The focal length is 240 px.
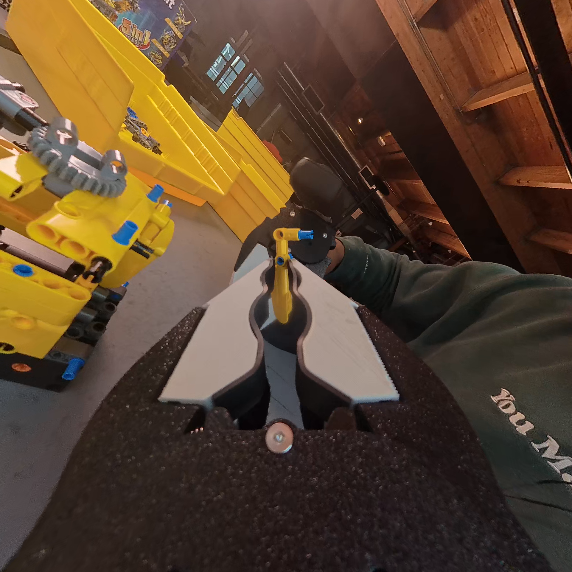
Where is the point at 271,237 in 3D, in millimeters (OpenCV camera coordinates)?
(-16, -53, 265)

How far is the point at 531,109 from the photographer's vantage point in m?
2.76

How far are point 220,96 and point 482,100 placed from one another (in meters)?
3.84

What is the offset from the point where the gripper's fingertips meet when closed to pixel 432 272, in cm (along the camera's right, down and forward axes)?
(25.0, -0.8, 25.6)

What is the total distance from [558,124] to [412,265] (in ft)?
10.65

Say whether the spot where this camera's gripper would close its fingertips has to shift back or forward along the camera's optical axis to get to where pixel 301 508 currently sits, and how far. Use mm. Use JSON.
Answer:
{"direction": "back", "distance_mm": 110}

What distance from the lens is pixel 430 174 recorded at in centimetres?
376.3

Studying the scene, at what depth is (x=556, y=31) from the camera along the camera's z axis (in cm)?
189.5

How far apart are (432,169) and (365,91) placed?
152.3 centimetres

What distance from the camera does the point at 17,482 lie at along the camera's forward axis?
9.7cm

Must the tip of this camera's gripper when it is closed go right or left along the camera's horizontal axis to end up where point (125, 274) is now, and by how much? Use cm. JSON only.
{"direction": "left", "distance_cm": 9.4}

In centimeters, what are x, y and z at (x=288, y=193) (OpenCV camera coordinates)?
(0.9, -29.9, 77.9)

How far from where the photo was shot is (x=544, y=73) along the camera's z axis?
6.631 ft

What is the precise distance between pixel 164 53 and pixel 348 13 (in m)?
4.21

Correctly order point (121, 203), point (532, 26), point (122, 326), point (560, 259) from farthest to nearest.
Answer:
point (560, 259), point (532, 26), point (122, 326), point (121, 203)

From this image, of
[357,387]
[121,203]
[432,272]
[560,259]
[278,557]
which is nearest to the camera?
[278,557]

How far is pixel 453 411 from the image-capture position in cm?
6.1

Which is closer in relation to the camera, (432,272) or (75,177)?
(75,177)

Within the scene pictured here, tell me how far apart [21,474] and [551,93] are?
11.770 ft

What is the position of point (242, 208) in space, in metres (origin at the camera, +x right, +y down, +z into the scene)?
(-0.088, -0.157, 0.485)

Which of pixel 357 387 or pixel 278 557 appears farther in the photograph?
pixel 357 387

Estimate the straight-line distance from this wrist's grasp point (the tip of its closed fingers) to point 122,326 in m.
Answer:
0.13

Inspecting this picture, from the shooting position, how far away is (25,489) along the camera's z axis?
0.10 m

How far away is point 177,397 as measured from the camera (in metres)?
0.06

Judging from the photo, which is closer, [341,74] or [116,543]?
[116,543]

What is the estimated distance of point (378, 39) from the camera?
127.11 inches

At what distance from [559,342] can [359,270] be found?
0.23m
